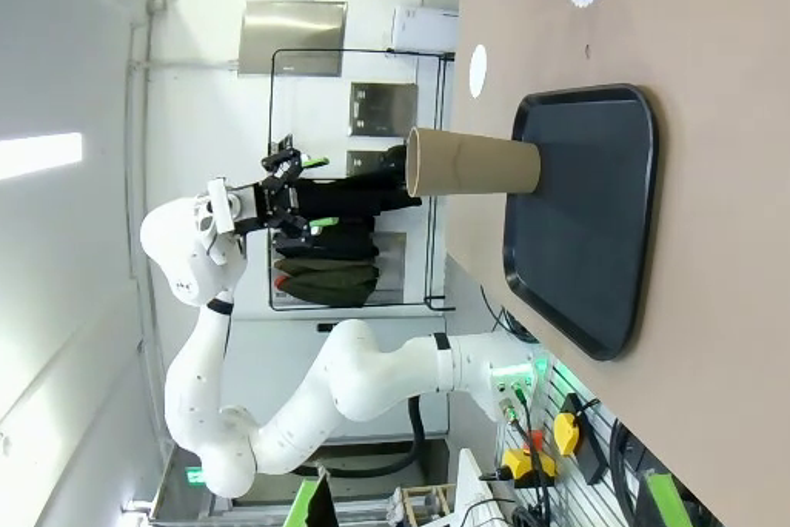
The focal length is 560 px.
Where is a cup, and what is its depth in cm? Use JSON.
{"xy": [448, 162], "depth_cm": 62.9}
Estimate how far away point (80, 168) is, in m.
2.662
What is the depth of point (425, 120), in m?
4.188
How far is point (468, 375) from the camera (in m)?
1.036
